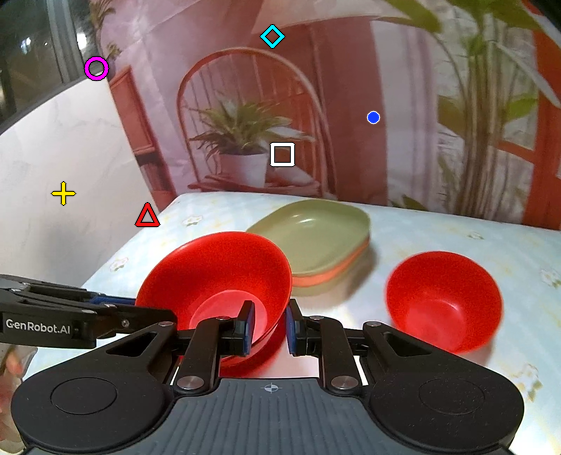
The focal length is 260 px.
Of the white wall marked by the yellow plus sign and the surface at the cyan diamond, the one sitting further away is the white wall marked by the yellow plus sign.
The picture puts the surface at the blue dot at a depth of 0.393 m.
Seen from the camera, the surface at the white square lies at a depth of 0.545 m.
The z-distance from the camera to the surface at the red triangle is 1.105 m.
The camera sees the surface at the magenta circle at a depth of 0.787 m.
